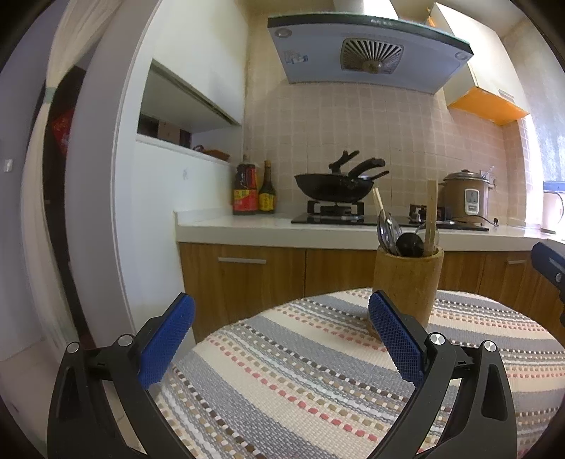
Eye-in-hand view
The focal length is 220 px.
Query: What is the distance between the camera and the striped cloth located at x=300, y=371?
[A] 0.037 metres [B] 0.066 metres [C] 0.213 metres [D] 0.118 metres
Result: [C] 0.213 metres
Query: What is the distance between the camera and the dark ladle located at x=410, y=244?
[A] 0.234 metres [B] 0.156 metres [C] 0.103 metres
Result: [A] 0.234 metres
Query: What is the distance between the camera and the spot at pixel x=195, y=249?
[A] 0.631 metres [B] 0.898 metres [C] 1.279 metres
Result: [A] 0.631 metres
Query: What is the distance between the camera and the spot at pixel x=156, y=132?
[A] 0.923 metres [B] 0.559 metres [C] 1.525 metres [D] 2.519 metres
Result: [C] 1.525 metres
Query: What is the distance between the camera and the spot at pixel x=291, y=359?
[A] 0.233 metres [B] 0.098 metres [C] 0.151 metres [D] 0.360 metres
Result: [A] 0.233 metres
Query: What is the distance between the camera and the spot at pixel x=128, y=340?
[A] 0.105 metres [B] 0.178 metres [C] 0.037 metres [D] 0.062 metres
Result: [D] 0.062 metres
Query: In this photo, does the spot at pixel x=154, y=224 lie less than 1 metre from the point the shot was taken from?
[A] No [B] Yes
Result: [B] Yes
